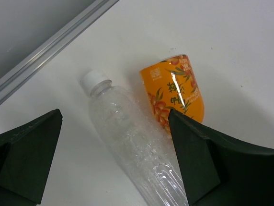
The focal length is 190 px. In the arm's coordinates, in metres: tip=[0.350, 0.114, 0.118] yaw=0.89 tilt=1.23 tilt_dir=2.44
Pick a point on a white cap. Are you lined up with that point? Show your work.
White cap: at (95, 80)
Spot straight below the gripper: (112, 127)
Gap right in the image ≈ -0.022 m
Gap up in the image ≈ 0.057 m
Image right, in the arm's axes = (cos(yaw), sin(yaw)) = (cos(0.89), sin(0.89)) = (0.629, 0.777)
Image up, in the arm's axes = (-sin(yaw), cos(yaw)) = (-0.777, 0.629)
Move = gap right * image right + gap up * image up = -0.022 * (0.629, 0.777) + 0.057 * (-0.777, 0.629) = (-0.058, 0.019) m
Goal = tip + move = (0.350, 0.114) + (-0.058, 0.019) = (0.292, 0.133) m
Length of the move = sqrt((-0.058)^2 + 0.019^2) = 0.061 m
Lined up (within 0.02 m)? 0.061 >= 0.02, so no
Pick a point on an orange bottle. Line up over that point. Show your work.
Orange bottle: at (175, 93)
Spot straight below the gripper: (112, 127)
Gap right in the image ≈ 0.068 m
Gap up in the image ≈ 0.034 m
Image right, in the arm's axes = (cos(yaw), sin(yaw)) = (cos(0.89), sin(0.89)) = (0.629, 0.777)
Image up, in the arm's axes = (-sin(yaw), cos(yaw)) = (-0.777, 0.629)
Move = gap right * image right + gap up * image up = 0.068 * (0.629, 0.777) + 0.034 * (-0.777, 0.629) = (0.016, 0.074) m
Goal = tip + move = (0.350, 0.114) + (0.016, 0.074) = (0.366, 0.188) m
Length of the move = sqrt(0.016^2 + 0.074^2) = 0.076 m
Lined up before moving (within 0.02 m)? 0.076 >= 0.02, so no
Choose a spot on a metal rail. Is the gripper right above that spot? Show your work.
Metal rail: at (49, 52)
Spot straight below the gripper: (112, 127)
Gap right in the image ≈ -0.102 m
Gap up in the image ≈ 0.129 m
Image right, in the arm's axes = (cos(yaw), sin(yaw)) = (cos(0.89), sin(0.89)) = (0.629, 0.777)
Image up, in the arm's axes = (-sin(yaw), cos(yaw)) = (-0.777, 0.629)
Move = gap right * image right + gap up * image up = -0.102 * (0.629, 0.777) + 0.129 * (-0.777, 0.629) = (-0.164, 0.002) m
Goal = tip + move = (0.350, 0.114) + (-0.164, 0.002) = (0.186, 0.116) m
Length of the move = sqrt((-0.164)^2 + 0.002^2) = 0.164 m
Lined up (within 0.02 m)? 0.164 >= 0.02, so no
